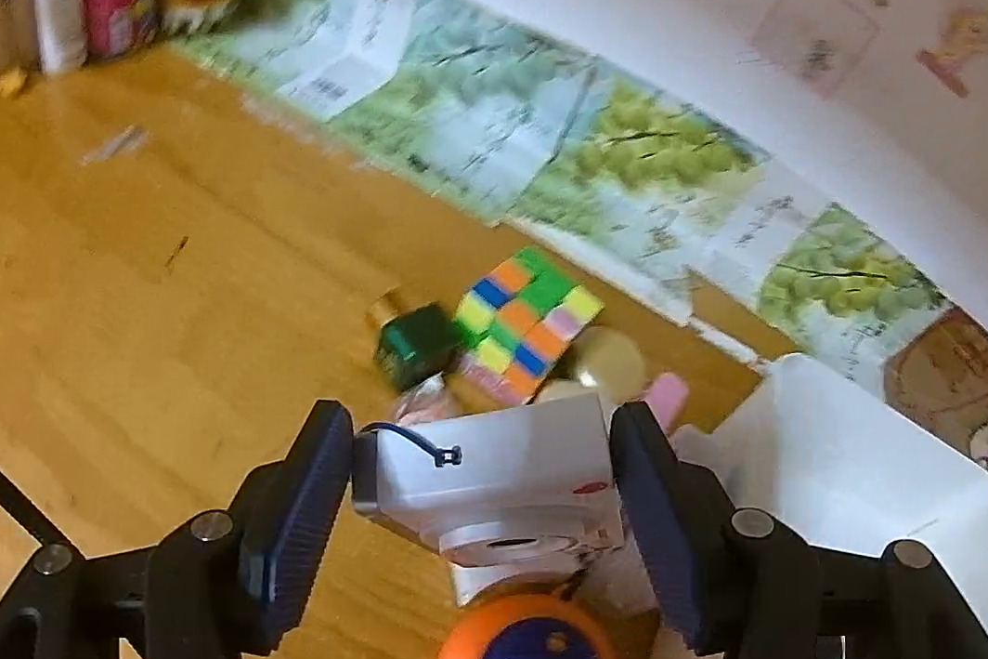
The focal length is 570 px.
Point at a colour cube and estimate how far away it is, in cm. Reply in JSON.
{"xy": [519, 319], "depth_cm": 28.3}
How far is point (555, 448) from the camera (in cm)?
10.8
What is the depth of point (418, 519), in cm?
11.0
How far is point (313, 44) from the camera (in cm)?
50.0
